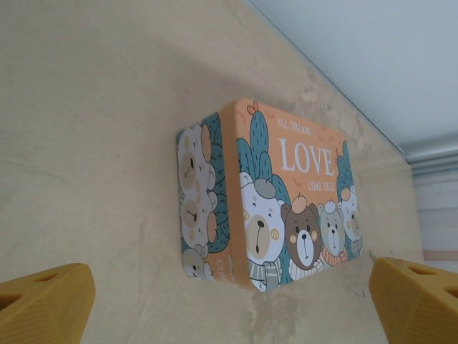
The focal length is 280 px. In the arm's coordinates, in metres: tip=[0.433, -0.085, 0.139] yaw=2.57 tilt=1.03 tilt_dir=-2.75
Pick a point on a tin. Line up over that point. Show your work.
Tin: pixel (286, 193)
Where the gripper would land: (97, 267)
Offset right in the picture ≈ 0.102 m
Offset up in the picture ≈ 0.052 m
Picture right, in the arm's axes = (cos(yaw), sin(yaw)) = (cos(2.57), sin(2.57)) = (-0.841, 0.541)
Picture up, in the arm's axes = (-sin(yaw), cos(yaw)) = (-0.541, -0.841)
Move = offset right × picture right + offset up × picture up = 0.102 × (-0.841, 0.541) + 0.052 × (-0.541, -0.841) = (-0.114, 0.011) m
Goal = tip + move = (0.433, -0.085) + (-0.114, 0.011) = (0.319, -0.074) m
Length of the move = √((-0.114)² + 0.011²) = 0.115 m
Lined up before moving (within 0.02 m)? 0.115 ≥ 0.02, so no
